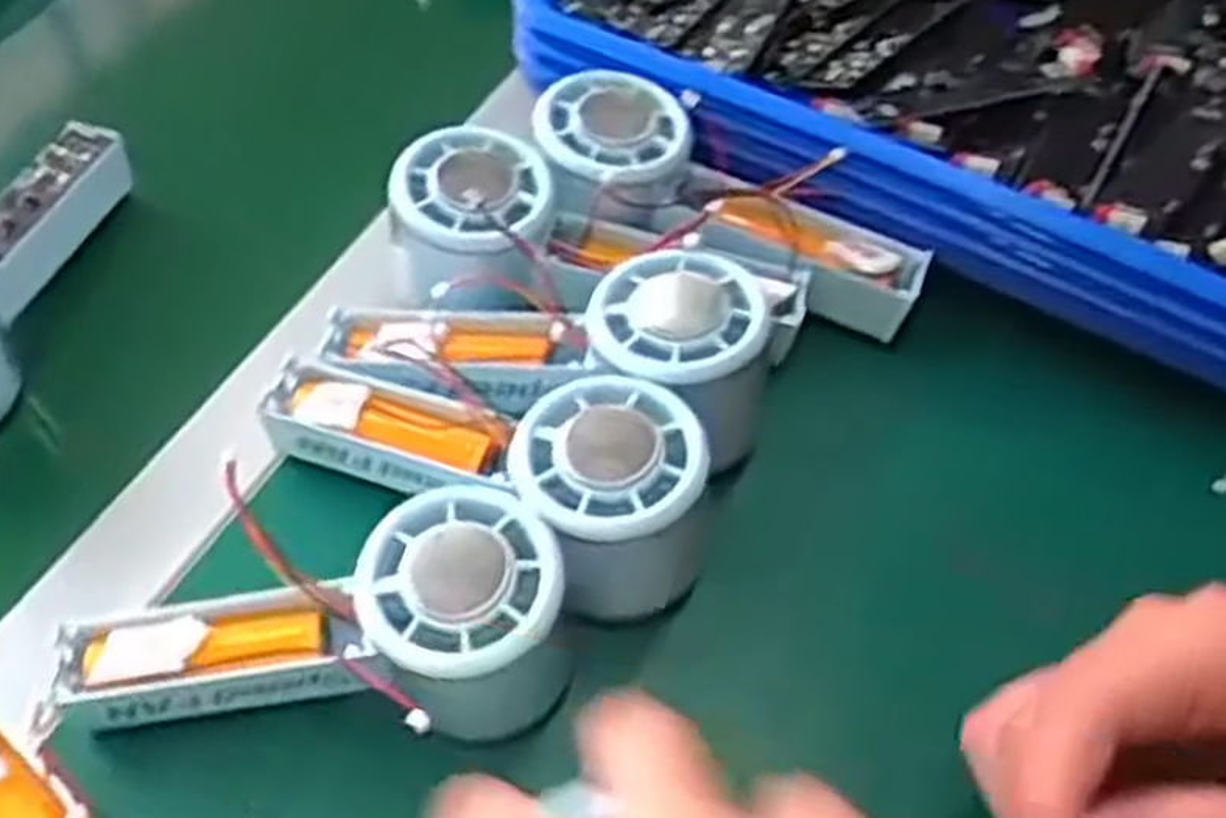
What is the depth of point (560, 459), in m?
0.37
